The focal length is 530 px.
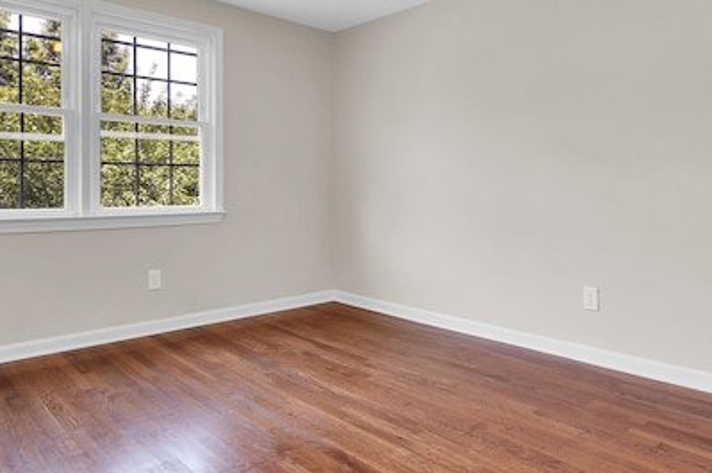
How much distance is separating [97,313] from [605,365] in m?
3.32

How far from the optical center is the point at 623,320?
319 centimetres

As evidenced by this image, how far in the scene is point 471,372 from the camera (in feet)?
10.6

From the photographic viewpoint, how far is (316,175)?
499cm

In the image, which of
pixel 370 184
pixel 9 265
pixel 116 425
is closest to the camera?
pixel 116 425

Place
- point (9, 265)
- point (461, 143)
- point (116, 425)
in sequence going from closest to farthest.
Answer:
1. point (116, 425)
2. point (9, 265)
3. point (461, 143)

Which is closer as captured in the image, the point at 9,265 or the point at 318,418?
the point at 318,418

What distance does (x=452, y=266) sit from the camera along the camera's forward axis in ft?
13.5

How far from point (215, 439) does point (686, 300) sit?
2.53m

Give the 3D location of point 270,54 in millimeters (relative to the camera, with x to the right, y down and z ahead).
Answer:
(-746, -1596, 4513)

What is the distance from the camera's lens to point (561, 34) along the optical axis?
332 cm

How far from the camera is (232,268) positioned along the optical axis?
4.44 metres

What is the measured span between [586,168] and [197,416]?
2620mm

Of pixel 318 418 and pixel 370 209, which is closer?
pixel 318 418

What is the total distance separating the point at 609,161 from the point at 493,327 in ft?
4.62

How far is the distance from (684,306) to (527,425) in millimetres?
1196

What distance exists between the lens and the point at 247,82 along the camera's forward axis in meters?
4.37

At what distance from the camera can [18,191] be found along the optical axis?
3411 millimetres

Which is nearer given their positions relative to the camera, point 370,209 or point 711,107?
point 711,107

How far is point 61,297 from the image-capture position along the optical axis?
358cm

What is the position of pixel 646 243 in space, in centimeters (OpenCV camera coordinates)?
(168, 3, 306)

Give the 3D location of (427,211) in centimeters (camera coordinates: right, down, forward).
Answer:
(58, -21, 426)

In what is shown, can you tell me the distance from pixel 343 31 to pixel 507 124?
2064 mm
